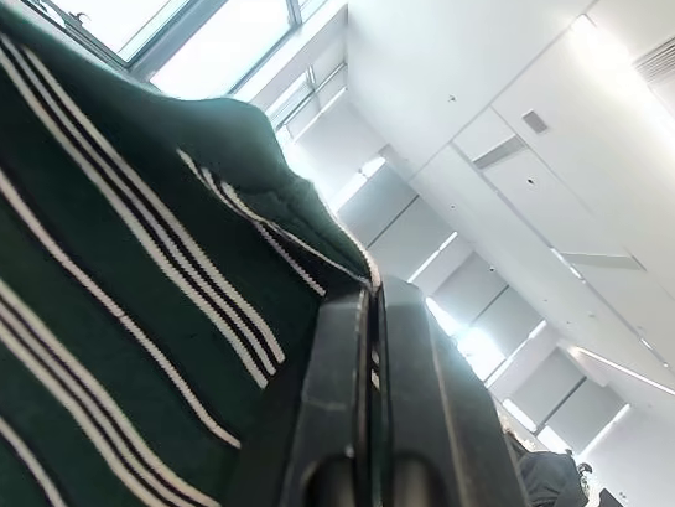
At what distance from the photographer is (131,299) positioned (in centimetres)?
11.8

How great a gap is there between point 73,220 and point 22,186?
16mm

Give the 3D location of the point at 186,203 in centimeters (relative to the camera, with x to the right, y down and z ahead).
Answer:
(-4.0, -1.3, 10.3)

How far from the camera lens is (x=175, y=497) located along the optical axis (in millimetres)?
116

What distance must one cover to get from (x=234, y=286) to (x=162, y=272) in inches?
0.90

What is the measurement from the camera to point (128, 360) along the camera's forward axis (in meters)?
0.121

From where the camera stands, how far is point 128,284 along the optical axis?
4.60 inches

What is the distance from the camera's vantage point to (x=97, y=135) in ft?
0.357

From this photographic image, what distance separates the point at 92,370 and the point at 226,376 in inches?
1.77

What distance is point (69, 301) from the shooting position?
0.399ft

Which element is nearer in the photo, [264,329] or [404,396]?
[404,396]

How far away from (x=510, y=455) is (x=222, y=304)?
81 millimetres

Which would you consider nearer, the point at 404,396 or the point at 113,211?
the point at 404,396

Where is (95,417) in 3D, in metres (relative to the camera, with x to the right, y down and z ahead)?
(-0.075, 0.051, 0.120)

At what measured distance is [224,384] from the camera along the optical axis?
112 mm

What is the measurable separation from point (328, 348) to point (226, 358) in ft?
0.180

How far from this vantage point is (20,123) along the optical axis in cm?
11.2

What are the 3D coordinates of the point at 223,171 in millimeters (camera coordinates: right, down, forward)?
(-28, -20, 97)

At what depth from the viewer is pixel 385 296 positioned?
0.254 feet

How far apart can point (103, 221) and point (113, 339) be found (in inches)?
1.44

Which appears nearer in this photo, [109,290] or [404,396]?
[404,396]
